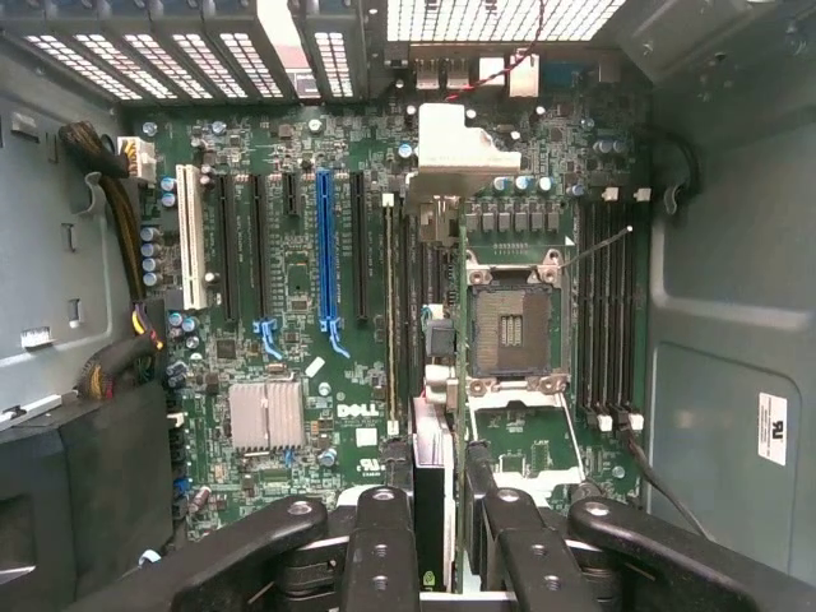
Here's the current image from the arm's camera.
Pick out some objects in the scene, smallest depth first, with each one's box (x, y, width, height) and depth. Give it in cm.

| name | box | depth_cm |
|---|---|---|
| black cable bundle | [59, 121, 86, 180] | 23.8 |
| black cable bundle | [76, 334, 80, 66] | 24.8 |
| black cable bundle | [641, 126, 62, 79] | 28.5 |
| black cable bundle | [622, 430, 91, 111] | 31.3 |
| green motherboard | [134, 79, 514, 462] | 32.0 |

